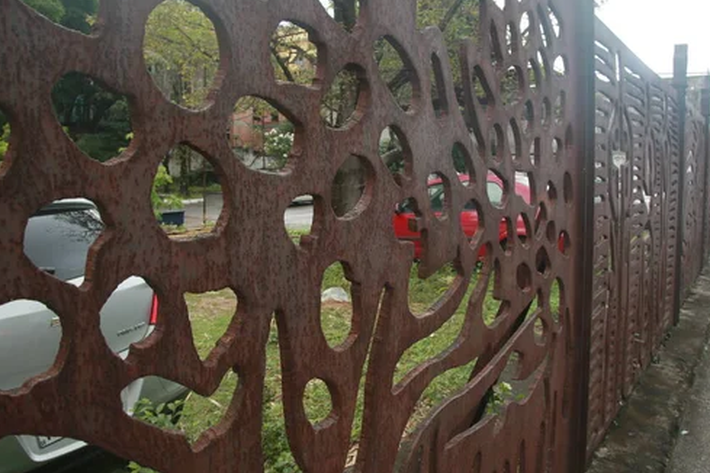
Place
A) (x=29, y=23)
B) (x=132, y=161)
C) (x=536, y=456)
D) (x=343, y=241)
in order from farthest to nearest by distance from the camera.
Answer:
(x=536, y=456), (x=343, y=241), (x=132, y=161), (x=29, y=23)

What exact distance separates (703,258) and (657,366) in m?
4.53

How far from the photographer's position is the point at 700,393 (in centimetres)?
380

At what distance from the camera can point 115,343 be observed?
2.79m

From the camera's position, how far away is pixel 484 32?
1.54 m

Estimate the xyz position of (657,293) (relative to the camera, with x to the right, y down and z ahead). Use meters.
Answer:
(1.94, 0.37, 4.12)

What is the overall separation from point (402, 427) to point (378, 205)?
495 mm

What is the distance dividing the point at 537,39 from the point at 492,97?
371mm

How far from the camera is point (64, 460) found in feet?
8.48

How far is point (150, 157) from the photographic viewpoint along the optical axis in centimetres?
83

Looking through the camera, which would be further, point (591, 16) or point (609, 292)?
point (609, 292)

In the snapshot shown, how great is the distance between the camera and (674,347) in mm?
4585

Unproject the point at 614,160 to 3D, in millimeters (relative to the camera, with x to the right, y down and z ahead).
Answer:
(1135, -333, 2796)

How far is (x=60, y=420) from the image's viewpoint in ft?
2.58

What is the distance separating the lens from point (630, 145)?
3056 mm

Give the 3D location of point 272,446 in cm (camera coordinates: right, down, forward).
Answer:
(-37, 94, 292)

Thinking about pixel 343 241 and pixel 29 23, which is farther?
pixel 343 241

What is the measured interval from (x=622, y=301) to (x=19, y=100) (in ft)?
9.54

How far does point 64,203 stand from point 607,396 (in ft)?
8.13

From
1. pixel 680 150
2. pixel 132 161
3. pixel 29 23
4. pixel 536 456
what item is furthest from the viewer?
pixel 680 150

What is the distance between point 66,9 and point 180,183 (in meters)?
6.66

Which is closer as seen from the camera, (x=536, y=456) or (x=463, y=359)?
(x=463, y=359)

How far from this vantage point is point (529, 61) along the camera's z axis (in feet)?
5.89
